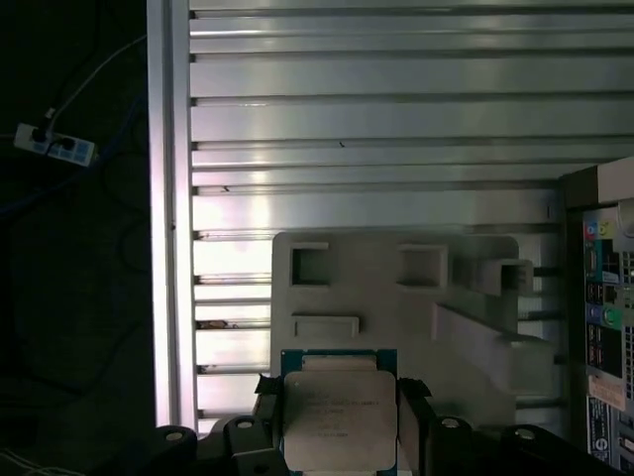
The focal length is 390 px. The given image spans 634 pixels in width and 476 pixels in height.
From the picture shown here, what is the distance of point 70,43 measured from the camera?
46.09 inches

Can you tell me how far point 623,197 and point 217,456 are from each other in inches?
12.15

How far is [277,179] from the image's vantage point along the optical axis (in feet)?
1.147

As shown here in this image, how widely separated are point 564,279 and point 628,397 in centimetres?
10.0

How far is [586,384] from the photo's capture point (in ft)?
1.092

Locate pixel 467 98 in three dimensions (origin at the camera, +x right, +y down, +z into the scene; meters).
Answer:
(0.137, -0.131, 0.352)

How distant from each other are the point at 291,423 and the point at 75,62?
1.389 metres

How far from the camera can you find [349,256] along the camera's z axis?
34.4 cm

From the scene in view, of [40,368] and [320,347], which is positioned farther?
[40,368]

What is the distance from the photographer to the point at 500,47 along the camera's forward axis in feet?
1.154

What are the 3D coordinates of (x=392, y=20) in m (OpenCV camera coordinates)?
(0.070, -0.202, 0.351)

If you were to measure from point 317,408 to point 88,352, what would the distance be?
4.095 ft

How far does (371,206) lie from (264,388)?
0.233m

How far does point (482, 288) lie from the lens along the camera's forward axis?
0.330 metres

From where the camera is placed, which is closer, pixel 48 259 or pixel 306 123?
pixel 306 123

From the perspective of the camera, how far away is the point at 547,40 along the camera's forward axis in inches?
13.86

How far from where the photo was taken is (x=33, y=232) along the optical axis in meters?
1.151

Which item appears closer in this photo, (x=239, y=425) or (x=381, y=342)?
(x=239, y=425)

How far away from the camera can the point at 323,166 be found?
13.86 inches

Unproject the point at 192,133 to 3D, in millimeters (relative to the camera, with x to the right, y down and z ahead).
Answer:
(-109, -98, 348)

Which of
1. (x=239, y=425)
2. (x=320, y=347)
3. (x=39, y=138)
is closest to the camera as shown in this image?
(x=239, y=425)

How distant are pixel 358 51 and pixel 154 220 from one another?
0.778 ft

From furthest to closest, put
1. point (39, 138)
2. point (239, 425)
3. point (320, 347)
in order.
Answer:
point (39, 138) → point (320, 347) → point (239, 425)
